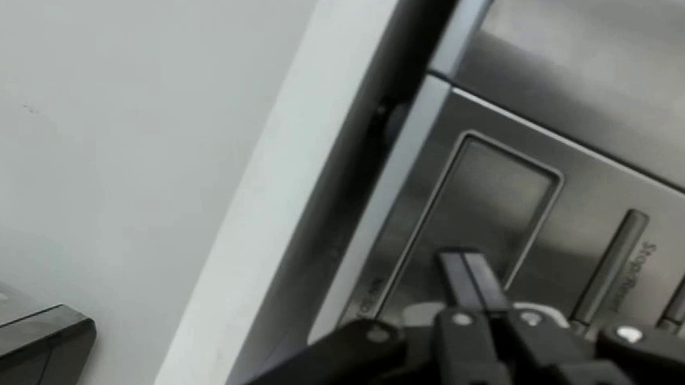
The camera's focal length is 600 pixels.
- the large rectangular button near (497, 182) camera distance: 0.17 metres.
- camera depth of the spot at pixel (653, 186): 0.16 metres.
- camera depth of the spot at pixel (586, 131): 0.16 metres.
